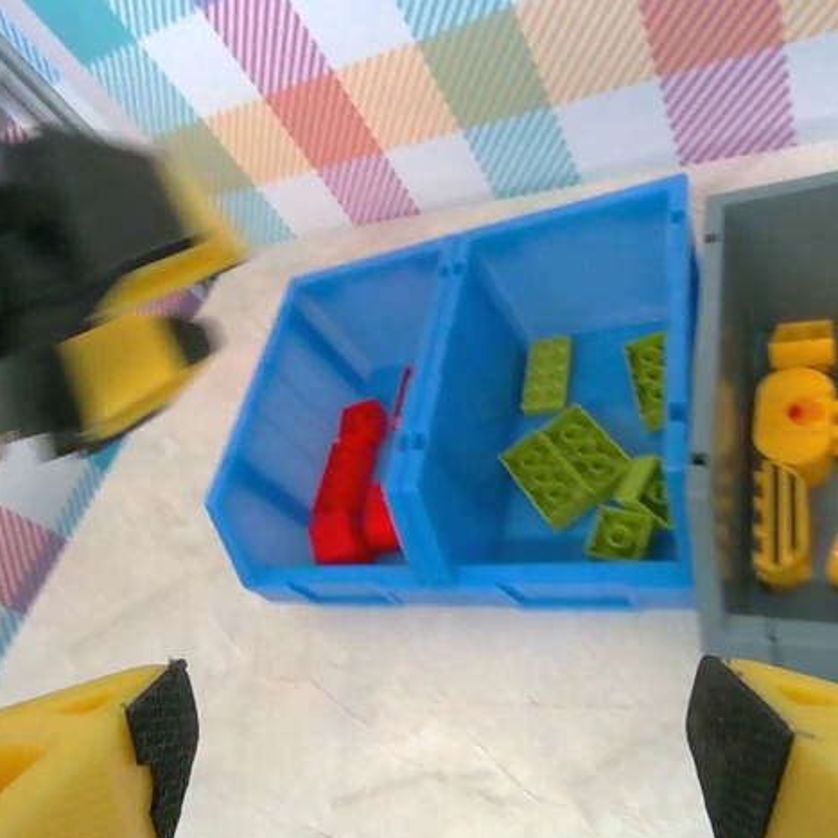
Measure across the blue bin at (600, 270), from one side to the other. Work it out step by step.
True size: about 24.3 cm
Edge pixels: (449, 602), (454, 236)
Size in pixels = sqrt((454 - 449)^2 + (602 - 236)^2) = 366 px
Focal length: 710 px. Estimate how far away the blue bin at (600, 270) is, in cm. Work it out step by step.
Depth = focal length * true size / size in pixels = 710 * 24.3 / 366 = 47.1 cm
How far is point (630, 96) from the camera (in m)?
0.556
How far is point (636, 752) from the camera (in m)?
0.365
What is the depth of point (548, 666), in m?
0.412
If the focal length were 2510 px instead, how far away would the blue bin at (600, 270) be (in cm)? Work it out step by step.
Depth = focal length * true size / size in pixels = 2510 * 24.3 / 366 = 166.6 cm
